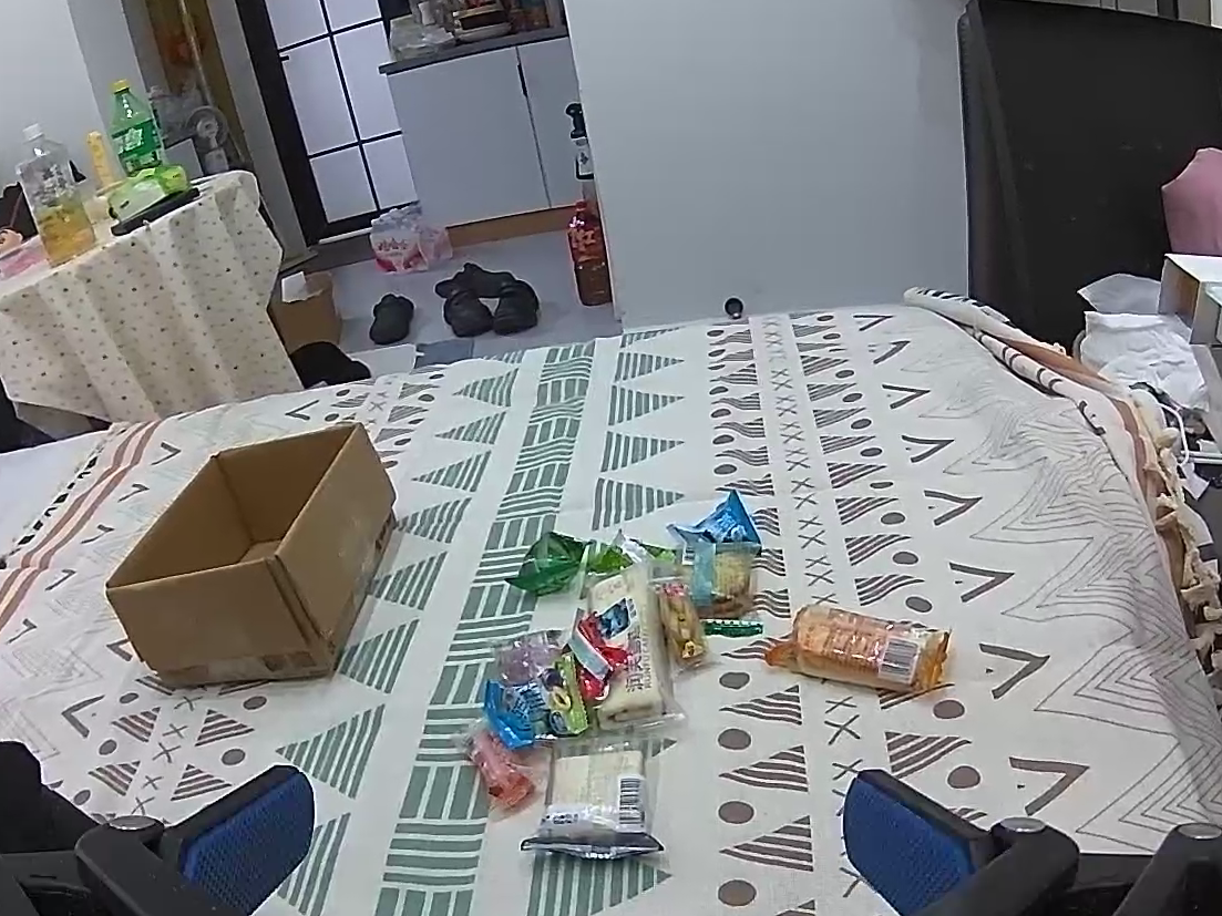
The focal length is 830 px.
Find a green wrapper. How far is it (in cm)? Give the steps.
Location: (554, 562)
Edges: (530, 595), (574, 537)
Span in the image = √((574 − 530)² + (595 − 537)²) = 73 px
True span ≈ 5.2 cm
Depth = focal length × true span / span in the image = 830 × 5.2 / 73 = 59.1 cm
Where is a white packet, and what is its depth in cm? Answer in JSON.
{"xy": [595, 800], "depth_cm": 40.6}
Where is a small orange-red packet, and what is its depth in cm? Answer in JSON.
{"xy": [501, 770], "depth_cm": 43.4}
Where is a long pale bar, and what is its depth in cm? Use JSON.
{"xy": [628, 645], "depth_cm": 47.8}
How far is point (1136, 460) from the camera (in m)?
0.509
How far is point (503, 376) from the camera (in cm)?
88.5
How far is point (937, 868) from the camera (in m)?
0.095
